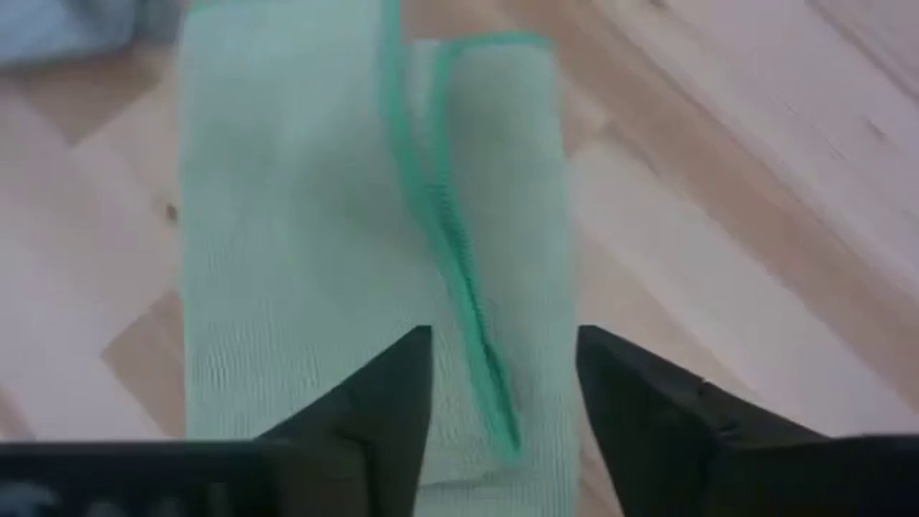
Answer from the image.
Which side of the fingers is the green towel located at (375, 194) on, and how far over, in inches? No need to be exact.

2 inches left, approximately.

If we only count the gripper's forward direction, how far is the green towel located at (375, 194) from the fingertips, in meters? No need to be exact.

0.10 meters ahead.

